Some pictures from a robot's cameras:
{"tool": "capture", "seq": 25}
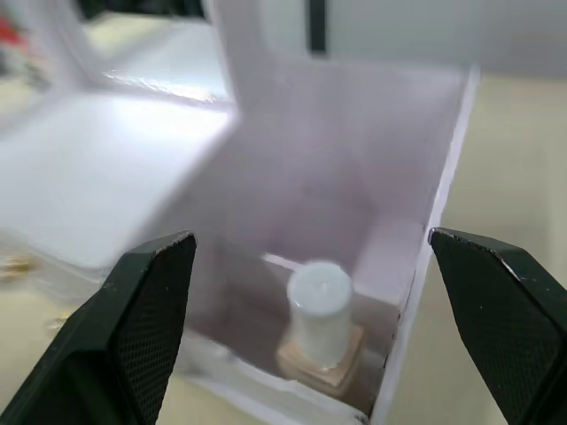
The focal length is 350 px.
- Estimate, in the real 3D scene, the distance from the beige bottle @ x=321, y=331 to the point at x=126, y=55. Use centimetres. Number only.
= 27.2
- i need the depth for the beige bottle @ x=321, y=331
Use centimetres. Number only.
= 13.6
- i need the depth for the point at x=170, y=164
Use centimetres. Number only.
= 18.1
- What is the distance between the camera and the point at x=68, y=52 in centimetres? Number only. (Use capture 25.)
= 24.7
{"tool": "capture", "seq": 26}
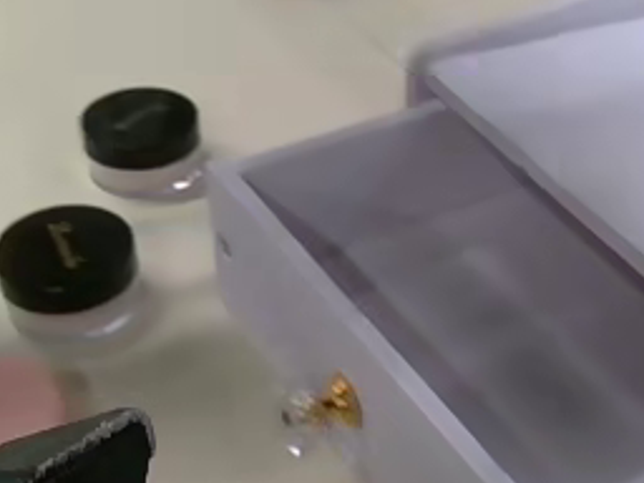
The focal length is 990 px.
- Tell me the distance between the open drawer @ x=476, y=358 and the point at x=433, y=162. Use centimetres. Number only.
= 6.5
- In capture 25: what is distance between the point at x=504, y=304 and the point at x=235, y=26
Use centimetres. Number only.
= 15.2
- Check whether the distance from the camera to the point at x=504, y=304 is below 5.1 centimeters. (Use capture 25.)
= No.
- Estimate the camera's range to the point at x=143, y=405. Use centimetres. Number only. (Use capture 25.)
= 6.4
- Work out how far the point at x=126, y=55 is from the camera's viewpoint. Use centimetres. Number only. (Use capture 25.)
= 28.7
